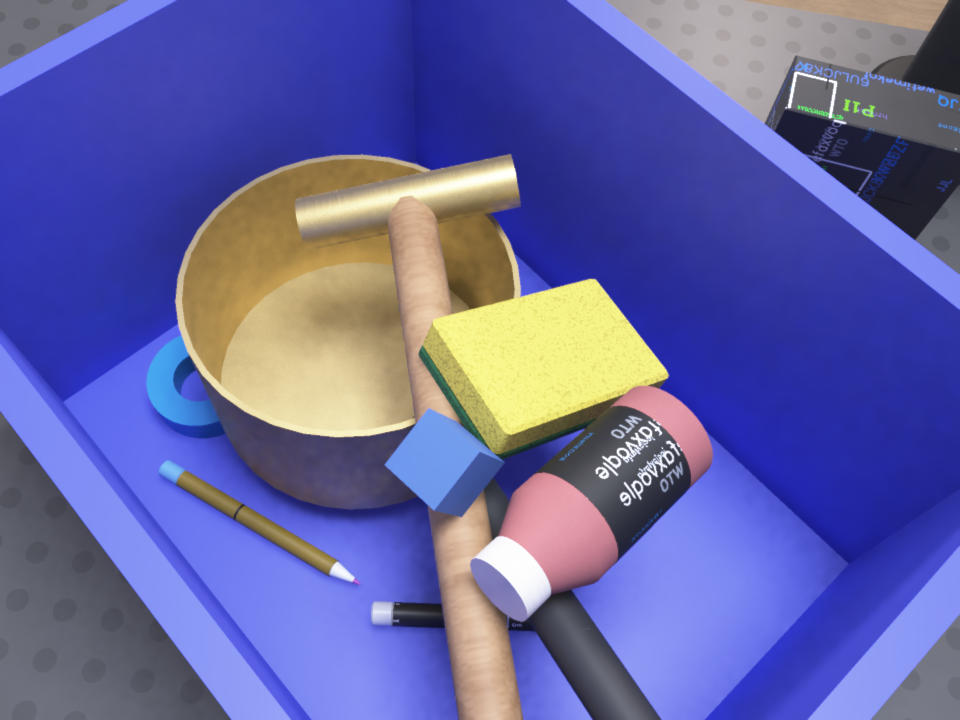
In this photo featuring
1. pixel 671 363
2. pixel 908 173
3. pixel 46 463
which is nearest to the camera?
pixel 46 463

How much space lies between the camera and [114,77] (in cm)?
41.9

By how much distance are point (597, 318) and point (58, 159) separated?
10.10 inches

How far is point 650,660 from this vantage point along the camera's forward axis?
1.657 feet

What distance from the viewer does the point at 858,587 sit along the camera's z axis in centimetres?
42.7

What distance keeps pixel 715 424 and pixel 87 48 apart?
1.246 feet

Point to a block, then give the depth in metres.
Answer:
[444,464], 0.367 metres

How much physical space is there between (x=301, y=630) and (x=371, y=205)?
0.228 metres

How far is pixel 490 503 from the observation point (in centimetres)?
40.6

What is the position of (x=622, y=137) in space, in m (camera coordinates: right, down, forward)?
(0.068, -0.106, 0.453)

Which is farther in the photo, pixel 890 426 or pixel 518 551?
pixel 890 426

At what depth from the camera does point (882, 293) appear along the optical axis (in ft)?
1.256

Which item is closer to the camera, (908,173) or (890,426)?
(890,426)

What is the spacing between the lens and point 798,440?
0.496 meters

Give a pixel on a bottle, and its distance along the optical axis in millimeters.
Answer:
[593,501], 355 millimeters

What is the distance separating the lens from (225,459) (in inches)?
21.53

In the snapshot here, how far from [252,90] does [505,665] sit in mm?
311

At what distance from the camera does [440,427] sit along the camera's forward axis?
0.371 metres

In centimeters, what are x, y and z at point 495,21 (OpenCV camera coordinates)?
(0.8, -17.0, 47.5)
